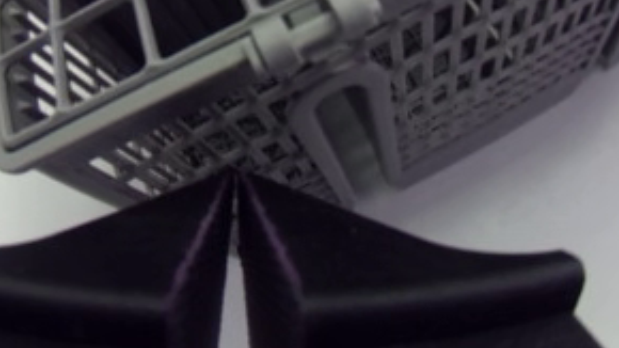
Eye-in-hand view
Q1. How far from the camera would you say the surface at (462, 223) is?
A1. It's roughly 17.0 centimetres from the lens.

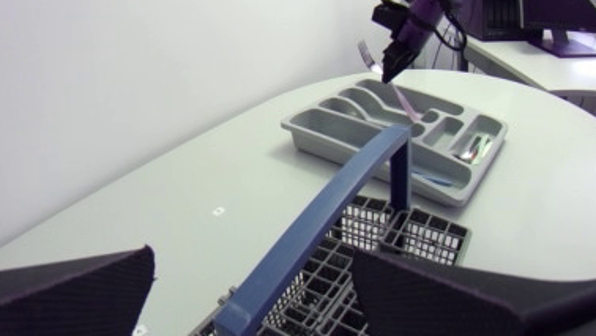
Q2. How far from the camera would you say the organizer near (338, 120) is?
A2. It's roughly 66.5 centimetres from the lens.

